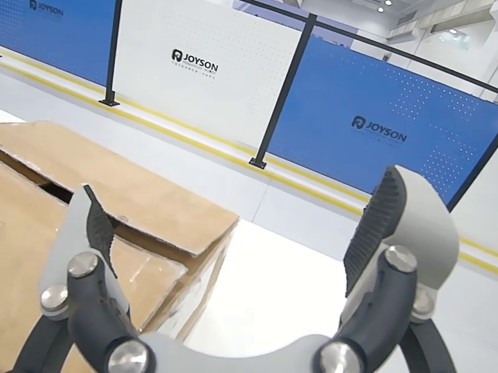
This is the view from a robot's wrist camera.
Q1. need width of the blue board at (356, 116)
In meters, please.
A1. 0.93 m

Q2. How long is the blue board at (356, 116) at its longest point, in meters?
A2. 1.40 m

